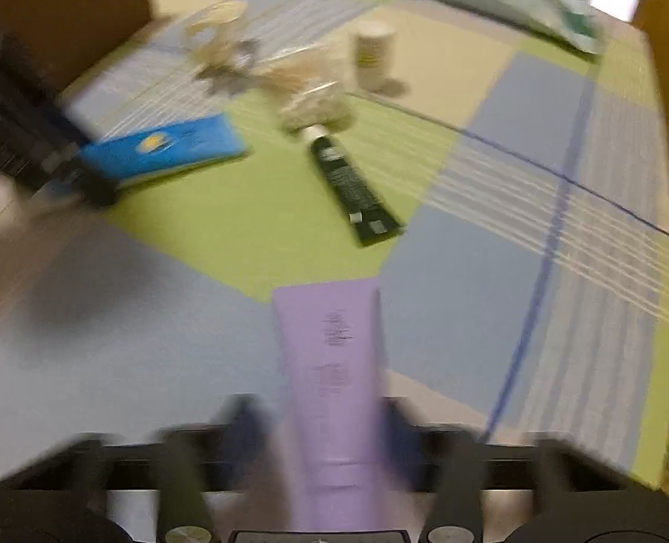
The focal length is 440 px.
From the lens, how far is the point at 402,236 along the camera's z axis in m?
0.228

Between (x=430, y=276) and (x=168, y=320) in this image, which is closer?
(x=168, y=320)

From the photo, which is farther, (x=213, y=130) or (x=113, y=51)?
(x=113, y=51)

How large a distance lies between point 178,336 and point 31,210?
143 millimetres

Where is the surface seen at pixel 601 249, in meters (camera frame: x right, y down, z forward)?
(0.158, -0.015, 0.232)

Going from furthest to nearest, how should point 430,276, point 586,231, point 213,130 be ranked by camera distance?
point 213,130, point 586,231, point 430,276

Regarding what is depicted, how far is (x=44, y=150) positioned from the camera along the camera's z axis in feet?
0.508

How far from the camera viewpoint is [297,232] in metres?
0.227

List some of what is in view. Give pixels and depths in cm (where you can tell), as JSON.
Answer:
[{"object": "blue tube", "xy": [164, 147], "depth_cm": 24.6}, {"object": "swab bag", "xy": [313, 96], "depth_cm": 26.5}, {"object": "cloth", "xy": [470, 277], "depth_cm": 21.6}, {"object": "purple tube", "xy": [333, 366]}, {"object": "dark green tube", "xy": [350, 186], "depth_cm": 23.2}]

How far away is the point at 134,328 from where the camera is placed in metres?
0.190

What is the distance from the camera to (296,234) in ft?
0.741

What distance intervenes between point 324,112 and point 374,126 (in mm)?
35

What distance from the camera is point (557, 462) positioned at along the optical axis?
0.249 ft

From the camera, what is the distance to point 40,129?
0.155 meters

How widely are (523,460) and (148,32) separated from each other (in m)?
0.460

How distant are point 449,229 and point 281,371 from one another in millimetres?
116

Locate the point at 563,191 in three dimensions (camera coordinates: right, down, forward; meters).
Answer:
(0.146, -0.053, 0.258)

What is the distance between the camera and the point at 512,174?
0.263 metres
